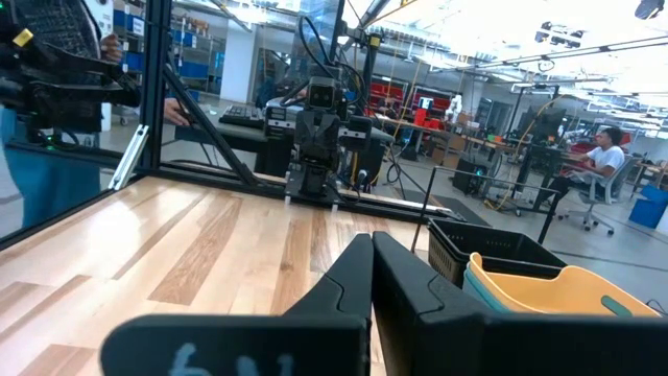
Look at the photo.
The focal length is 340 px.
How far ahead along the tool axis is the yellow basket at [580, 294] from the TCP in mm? 203 millimetres
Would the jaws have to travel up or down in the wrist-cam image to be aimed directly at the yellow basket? down
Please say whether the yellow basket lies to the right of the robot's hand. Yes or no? yes
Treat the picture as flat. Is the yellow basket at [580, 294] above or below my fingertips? below
